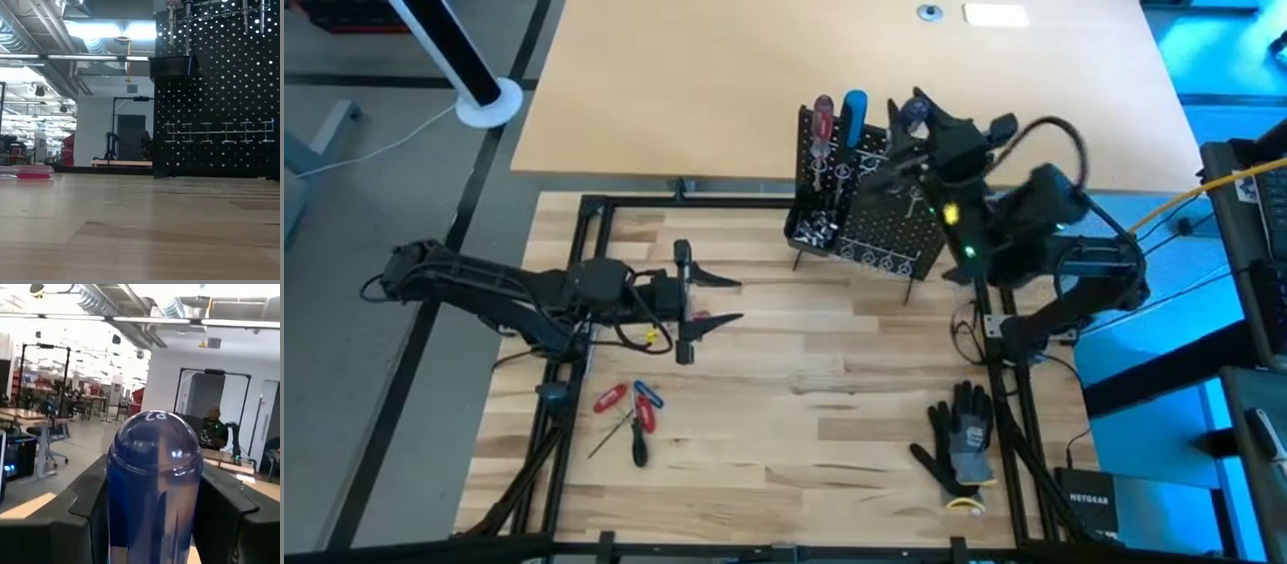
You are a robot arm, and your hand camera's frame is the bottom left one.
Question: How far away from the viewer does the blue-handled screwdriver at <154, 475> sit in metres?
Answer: Seen from the camera, the blue-handled screwdriver at <154, 475> lies at a depth of 0.074 m.

